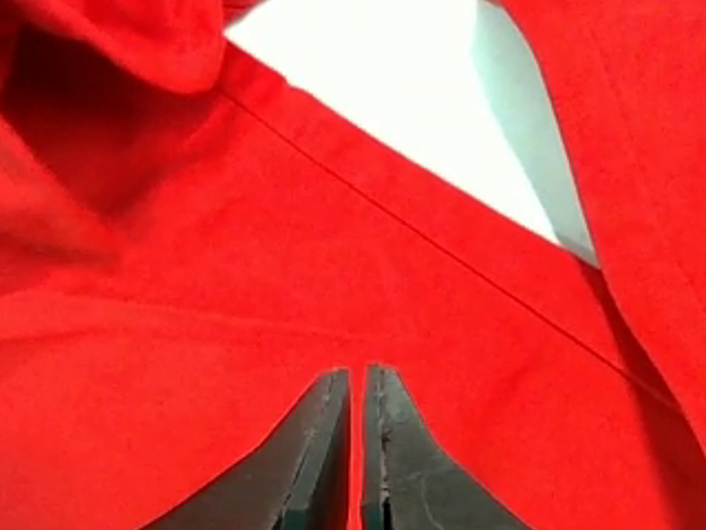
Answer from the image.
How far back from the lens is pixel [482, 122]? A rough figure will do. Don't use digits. Twenty-nine centimetres
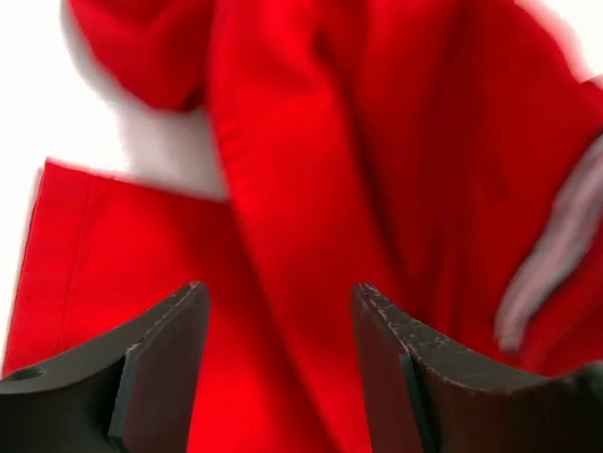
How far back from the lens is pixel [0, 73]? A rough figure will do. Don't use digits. Seventeen centimetres
